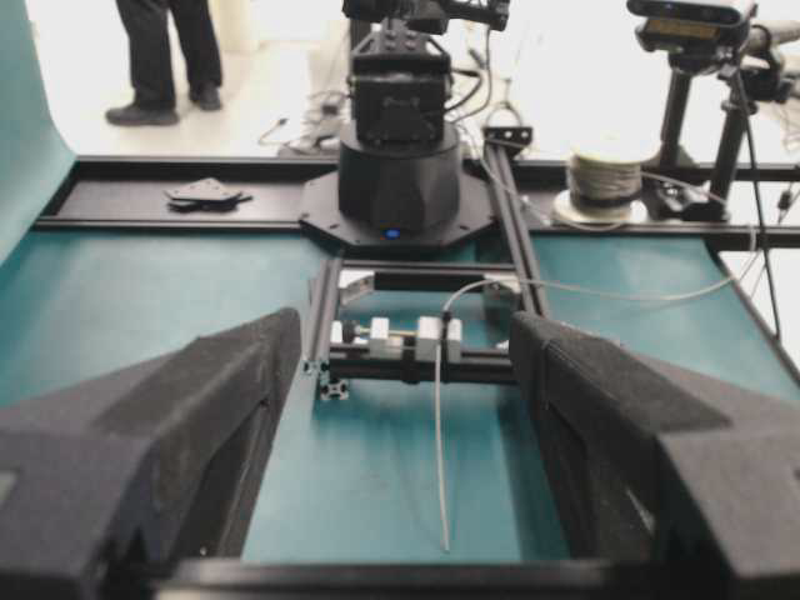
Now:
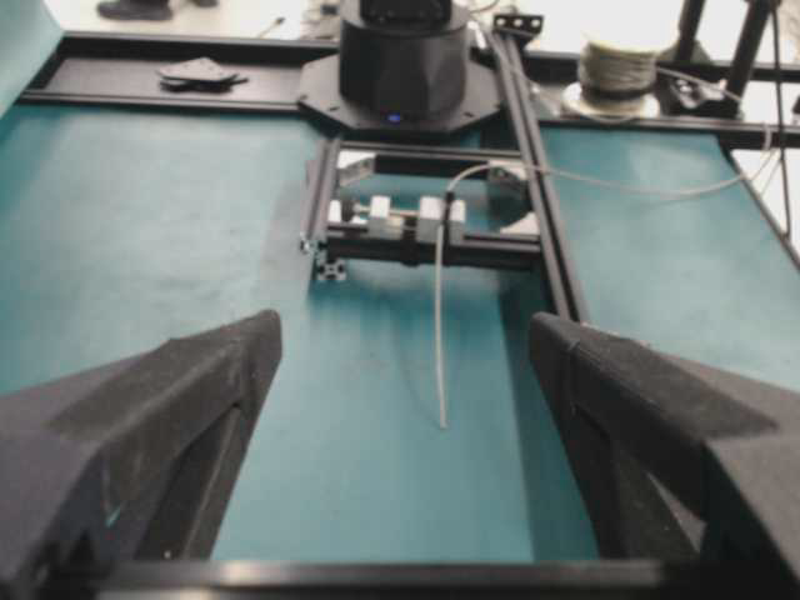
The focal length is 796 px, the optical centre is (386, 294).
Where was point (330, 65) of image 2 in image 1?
[330, 183]
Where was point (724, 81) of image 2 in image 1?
[708, 183]
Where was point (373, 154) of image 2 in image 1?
[372, 271]
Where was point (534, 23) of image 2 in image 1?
[523, 134]
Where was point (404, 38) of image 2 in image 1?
[399, 159]
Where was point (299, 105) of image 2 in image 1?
[301, 223]
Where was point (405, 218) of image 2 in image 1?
[404, 338]
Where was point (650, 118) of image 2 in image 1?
[639, 223]
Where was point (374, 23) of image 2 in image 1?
[370, 145]
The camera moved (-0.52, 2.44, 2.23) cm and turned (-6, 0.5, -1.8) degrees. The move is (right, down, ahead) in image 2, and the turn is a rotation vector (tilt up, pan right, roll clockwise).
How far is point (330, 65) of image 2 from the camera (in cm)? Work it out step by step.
In image 1: (330, 183)
Lens distortion: small
Corrected for the turn = (330, 183) rotated by (6, -0.5, 1.8) degrees = (327, 94)
Shift in y = 94 − 65 = 29 px
Pixels from centre = 94 − 294 = -200 px
Depth = (focal length × move down − pixels from centre × move ahead) ÷ shift = (796 × 2.44 − (-200) × 2.23) ÷ 29 = (1942.24 − (-446)) ÷ 29 = 2388.24 ÷ 29 = 82.4 cm
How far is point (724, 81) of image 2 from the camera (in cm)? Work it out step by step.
In image 1: (708, 183)
Lens distortion: small
Corrected for the turn = (708, 183) rotated by (6, -0.5, 1.8) degrees = (711, 107)
Shift in y = 107 − 81 = 26 px
Pixels from centre = 107 − 294 = -187 px
Depth = (focal length × move down − pixels from centre × move ahead) ÷ shift = (796 × 2.44 − (-187) × 2.23) ÷ 26 = (1942.24 − (-417.01)) ÷ 26 = 2359.25 ÷ 26 = 90.7 cm
